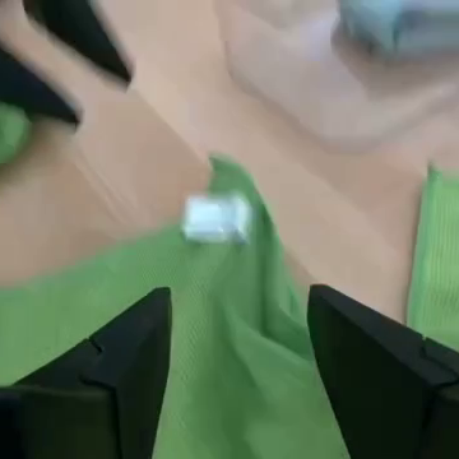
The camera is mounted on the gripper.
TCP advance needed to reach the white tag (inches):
4.4
